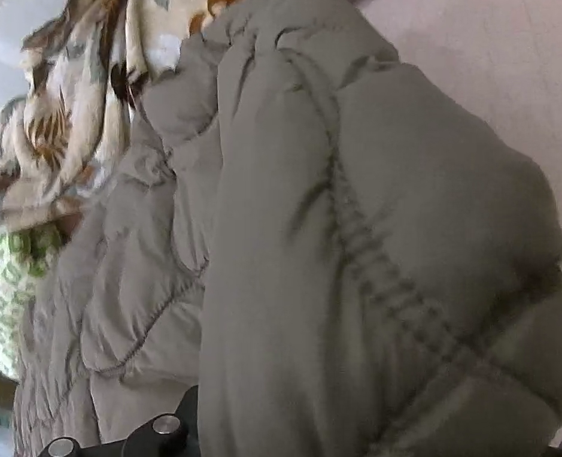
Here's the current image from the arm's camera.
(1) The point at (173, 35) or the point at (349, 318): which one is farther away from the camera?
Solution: The point at (173, 35).
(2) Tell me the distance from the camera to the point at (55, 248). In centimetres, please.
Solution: Approx. 54.4 cm.
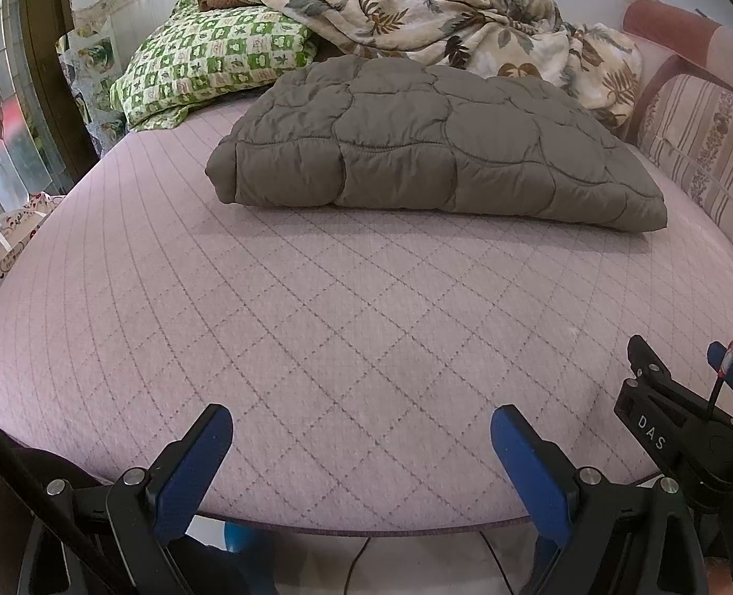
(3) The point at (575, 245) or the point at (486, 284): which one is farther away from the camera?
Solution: The point at (575, 245).
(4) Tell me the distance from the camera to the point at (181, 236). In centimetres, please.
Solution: Approx. 30.0 cm.
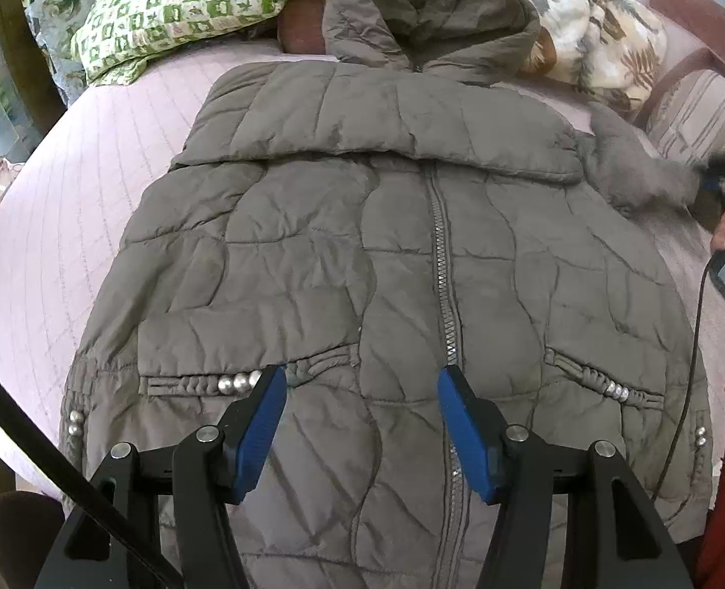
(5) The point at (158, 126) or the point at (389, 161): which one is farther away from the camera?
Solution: The point at (158, 126).
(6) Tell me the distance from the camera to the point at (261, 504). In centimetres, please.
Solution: Approx. 13.1 cm.
